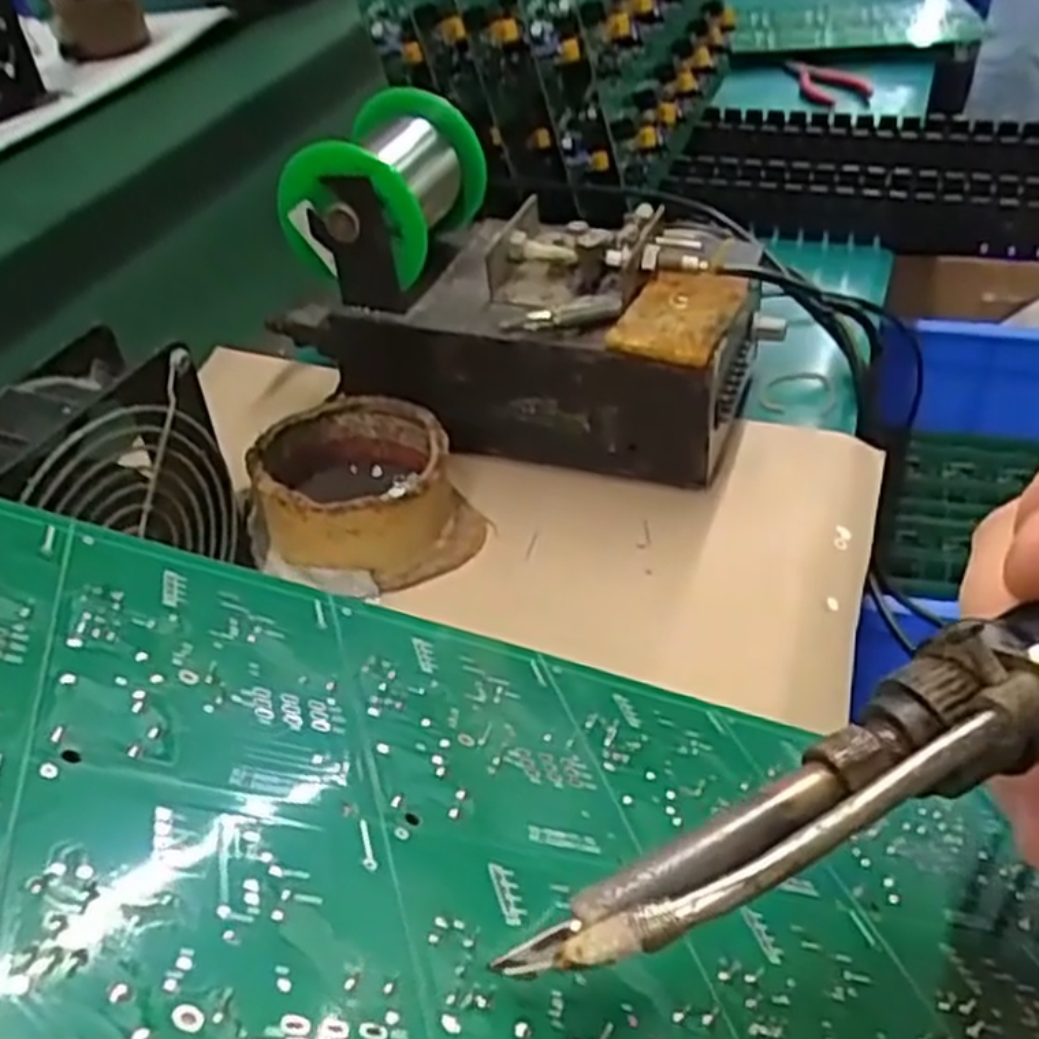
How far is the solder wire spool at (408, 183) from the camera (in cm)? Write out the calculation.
Edges: (451, 103), (310, 263)
Actual size: about 9.8 cm
Size in the image = sqrt((451 - 310)^2 + (263 - 103)^2) = 213 px
Focal length: about 1040 px
Depth = focal length * actual size / size in the image = 1040 * 9.8 / 213 = 47.8 cm
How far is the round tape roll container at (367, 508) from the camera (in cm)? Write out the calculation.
Edges: (253, 520), (488, 522)
Actual size: about 10.3 cm
Size in the image = sqrt((488 - 253)^2 + (522 - 520)^2) = 235 px
Depth = focal length * actual size / size in the image = 1040 * 10.3 / 235 = 45.6 cm
